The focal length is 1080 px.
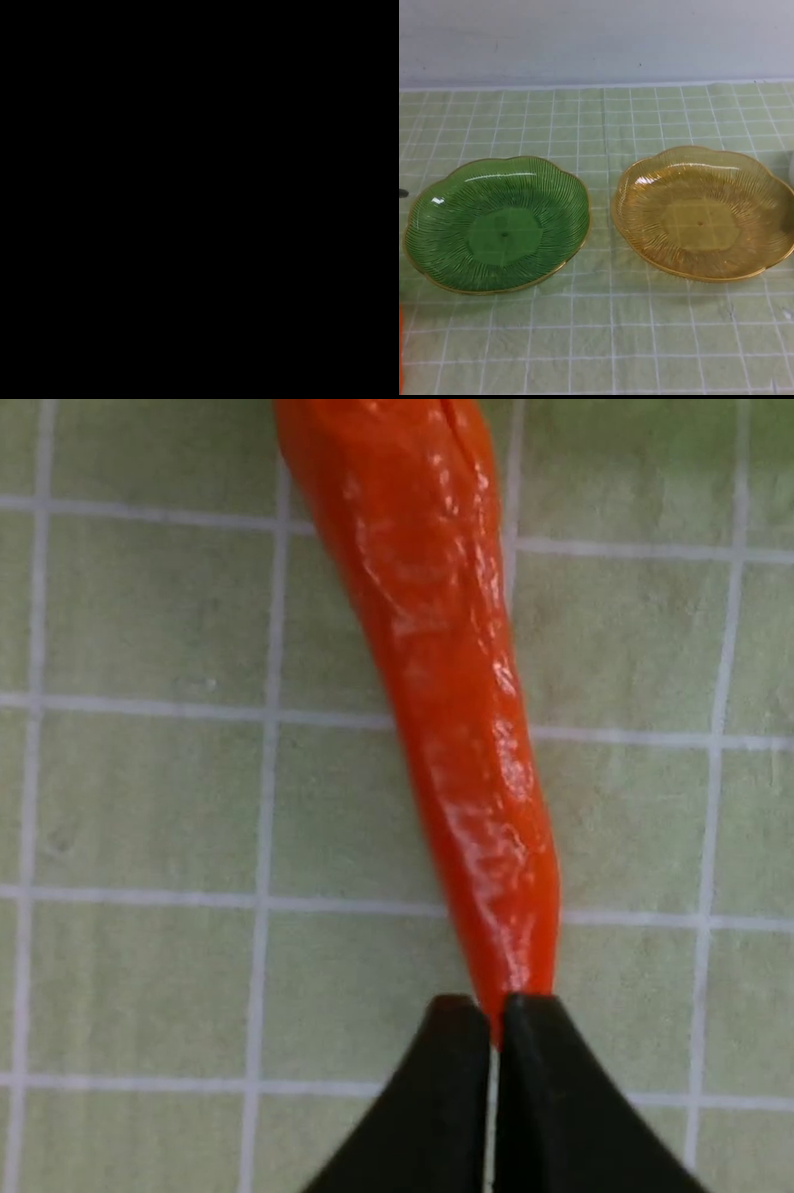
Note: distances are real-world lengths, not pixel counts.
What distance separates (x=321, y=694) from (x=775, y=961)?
11.5cm

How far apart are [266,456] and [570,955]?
0.124 meters

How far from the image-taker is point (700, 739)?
23.1 centimetres

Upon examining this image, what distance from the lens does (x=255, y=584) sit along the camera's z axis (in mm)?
231

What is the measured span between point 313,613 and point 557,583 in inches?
2.06

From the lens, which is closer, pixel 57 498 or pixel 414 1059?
pixel 414 1059

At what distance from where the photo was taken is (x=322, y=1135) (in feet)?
0.780

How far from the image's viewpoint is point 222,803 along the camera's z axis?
0.232m

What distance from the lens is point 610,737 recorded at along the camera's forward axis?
0.759 ft

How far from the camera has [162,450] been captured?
0.230m

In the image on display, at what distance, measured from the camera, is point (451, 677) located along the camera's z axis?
0.202m

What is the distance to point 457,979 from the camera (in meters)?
0.236

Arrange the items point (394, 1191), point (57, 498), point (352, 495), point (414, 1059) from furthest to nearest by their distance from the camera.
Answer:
point (57, 498) > point (352, 495) > point (414, 1059) > point (394, 1191)

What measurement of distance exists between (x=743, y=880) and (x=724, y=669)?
0.151ft

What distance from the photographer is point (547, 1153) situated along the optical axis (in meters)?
0.082

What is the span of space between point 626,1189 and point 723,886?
16.6 cm

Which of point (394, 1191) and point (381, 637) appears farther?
point (381, 637)

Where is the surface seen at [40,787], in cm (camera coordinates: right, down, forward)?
(-7.3, -0.2, 23.1)

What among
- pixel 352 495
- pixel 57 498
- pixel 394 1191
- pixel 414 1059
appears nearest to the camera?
pixel 394 1191

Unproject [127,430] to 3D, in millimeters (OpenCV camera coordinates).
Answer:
(-55, -75, 230)

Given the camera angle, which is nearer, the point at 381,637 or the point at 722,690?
the point at 381,637

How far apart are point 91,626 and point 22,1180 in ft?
0.388

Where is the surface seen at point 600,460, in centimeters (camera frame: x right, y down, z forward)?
(4.4, -7.2, 23.0)
